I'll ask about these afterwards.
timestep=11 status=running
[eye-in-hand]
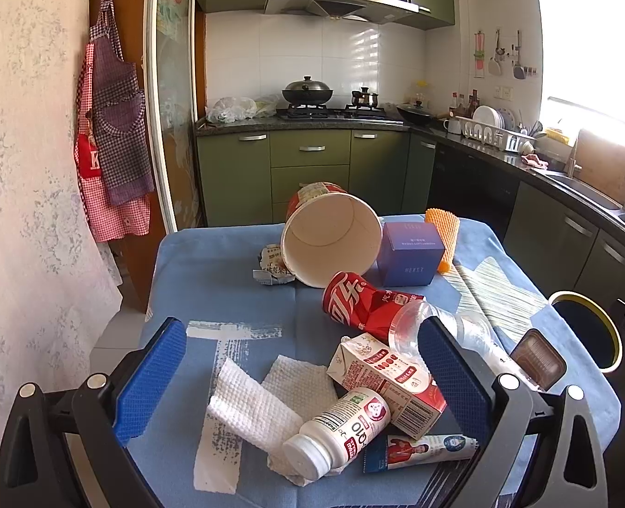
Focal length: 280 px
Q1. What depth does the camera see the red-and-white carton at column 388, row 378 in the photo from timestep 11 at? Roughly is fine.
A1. Approx. 211 millimetres.

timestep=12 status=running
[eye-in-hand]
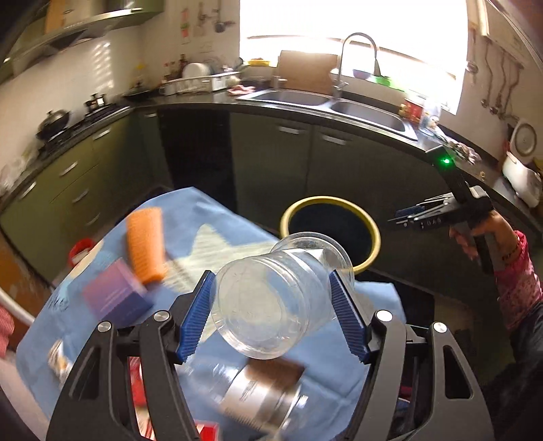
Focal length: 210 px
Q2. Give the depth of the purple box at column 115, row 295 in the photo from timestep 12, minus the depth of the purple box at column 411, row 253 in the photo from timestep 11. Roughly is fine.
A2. -153 millimetres.

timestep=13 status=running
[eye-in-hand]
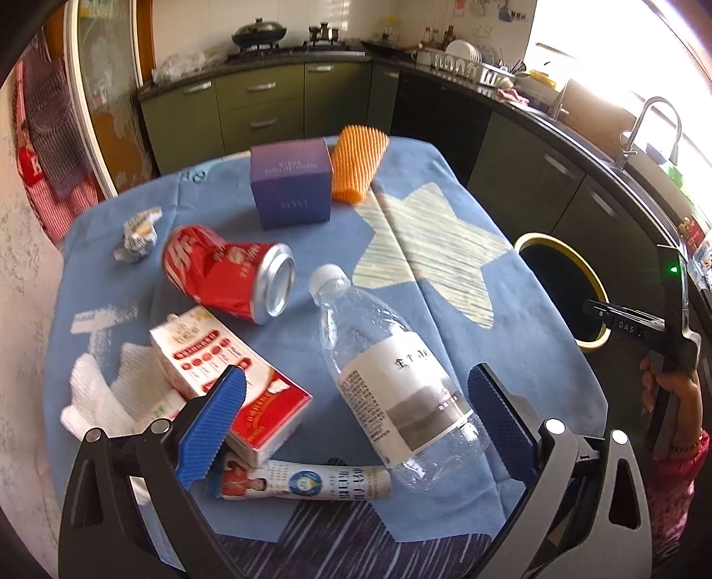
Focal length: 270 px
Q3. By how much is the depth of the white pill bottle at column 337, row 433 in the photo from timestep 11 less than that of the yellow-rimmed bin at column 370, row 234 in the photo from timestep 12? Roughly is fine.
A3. 268 millimetres.

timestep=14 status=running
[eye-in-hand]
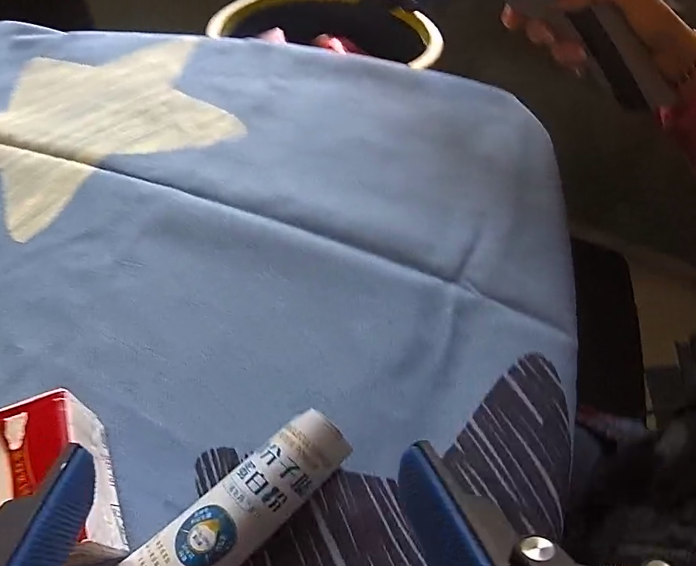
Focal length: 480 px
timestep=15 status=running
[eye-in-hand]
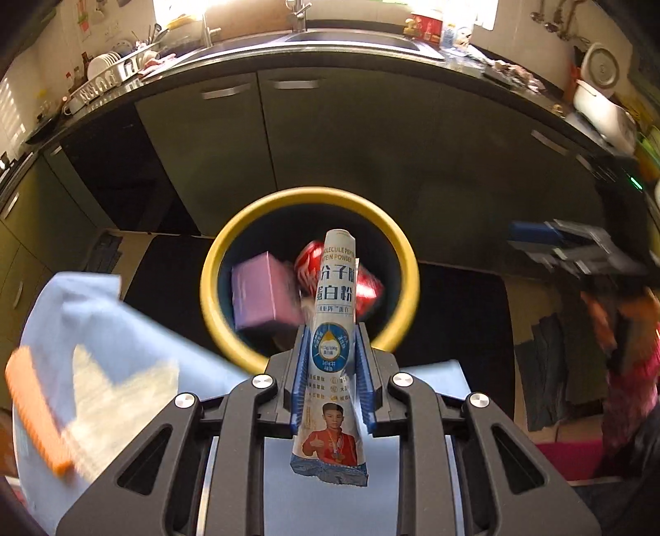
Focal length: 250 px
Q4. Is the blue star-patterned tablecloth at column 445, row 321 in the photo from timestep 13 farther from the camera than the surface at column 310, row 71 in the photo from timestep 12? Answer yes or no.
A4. No.

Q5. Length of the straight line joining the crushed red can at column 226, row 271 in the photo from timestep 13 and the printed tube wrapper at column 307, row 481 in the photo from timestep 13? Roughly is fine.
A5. Approx. 146 millimetres.

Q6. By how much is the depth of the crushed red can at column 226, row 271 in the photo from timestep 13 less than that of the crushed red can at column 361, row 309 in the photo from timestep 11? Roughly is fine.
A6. 112 millimetres.

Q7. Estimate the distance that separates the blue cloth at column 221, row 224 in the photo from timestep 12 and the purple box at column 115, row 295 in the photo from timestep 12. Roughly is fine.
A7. Approx. 233 millimetres.

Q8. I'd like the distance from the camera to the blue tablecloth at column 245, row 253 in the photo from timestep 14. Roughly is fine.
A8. Approx. 206 millimetres.

